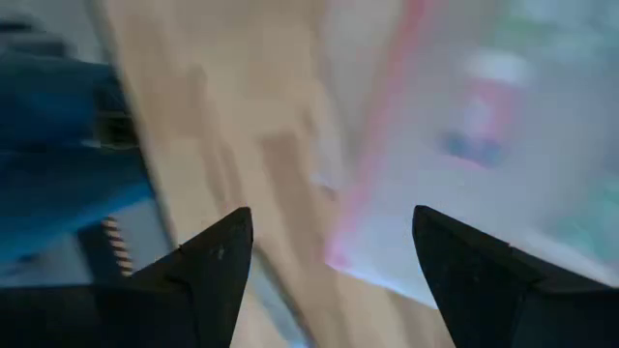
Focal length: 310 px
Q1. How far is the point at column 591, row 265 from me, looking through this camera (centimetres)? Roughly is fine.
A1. The camera is 21 cm from the point at column 591, row 265.

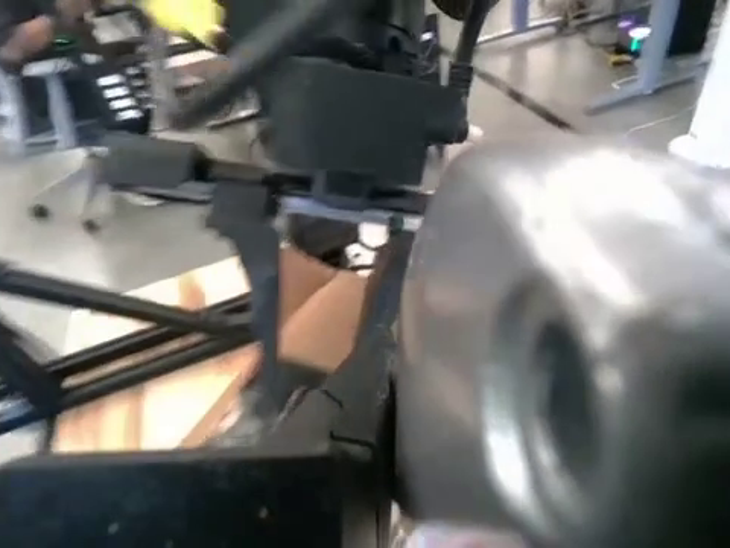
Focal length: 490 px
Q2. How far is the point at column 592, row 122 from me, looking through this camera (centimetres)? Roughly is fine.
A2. The camera is 238 cm from the point at column 592, row 122.

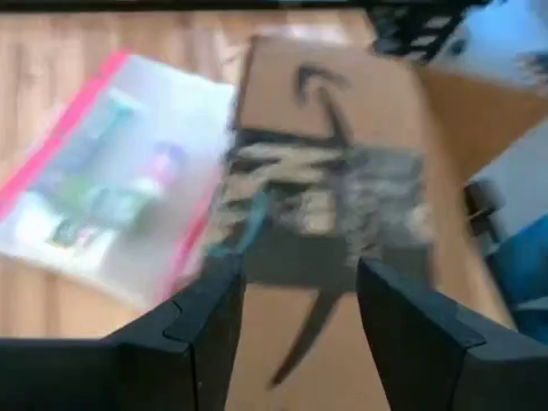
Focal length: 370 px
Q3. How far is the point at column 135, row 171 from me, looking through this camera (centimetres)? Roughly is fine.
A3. The camera is 44 cm from the point at column 135, row 171.

